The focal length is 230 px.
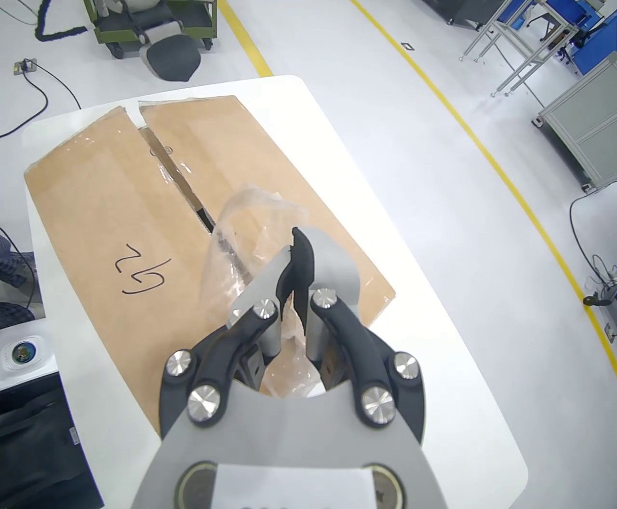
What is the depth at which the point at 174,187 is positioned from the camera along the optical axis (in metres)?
0.225

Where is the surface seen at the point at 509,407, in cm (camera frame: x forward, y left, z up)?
(104.9, -110.6, -84.4)

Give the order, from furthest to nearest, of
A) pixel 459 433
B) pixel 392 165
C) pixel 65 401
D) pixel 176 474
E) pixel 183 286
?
pixel 392 165, pixel 65 401, pixel 459 433, pixel 183 286, pixel 176 474

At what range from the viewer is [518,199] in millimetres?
1637

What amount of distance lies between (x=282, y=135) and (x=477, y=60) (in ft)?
11.391

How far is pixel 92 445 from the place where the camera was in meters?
0.258

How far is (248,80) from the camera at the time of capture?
0.522 m

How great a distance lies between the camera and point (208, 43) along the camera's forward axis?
1348mm

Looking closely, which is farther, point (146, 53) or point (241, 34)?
point (241, 34)

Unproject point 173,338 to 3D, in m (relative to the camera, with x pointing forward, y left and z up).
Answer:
(0.182, 0.100, -0.076)

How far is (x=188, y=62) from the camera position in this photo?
0.791ft

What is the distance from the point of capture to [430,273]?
1221 millimetres

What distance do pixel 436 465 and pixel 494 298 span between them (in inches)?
52.24

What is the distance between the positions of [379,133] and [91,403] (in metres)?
1.765

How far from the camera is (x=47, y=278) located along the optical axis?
11.94 inches

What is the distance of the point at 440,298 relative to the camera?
1.182 m

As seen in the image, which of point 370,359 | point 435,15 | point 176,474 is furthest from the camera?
point 435,15

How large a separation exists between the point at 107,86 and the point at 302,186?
1481mm

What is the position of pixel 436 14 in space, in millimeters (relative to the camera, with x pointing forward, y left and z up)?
(2674, -1845, 3012)

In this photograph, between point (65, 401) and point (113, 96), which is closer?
point (65, 401)

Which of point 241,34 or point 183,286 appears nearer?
point 183,286

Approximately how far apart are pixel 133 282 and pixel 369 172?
1.389m

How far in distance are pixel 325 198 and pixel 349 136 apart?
1182 millimetres
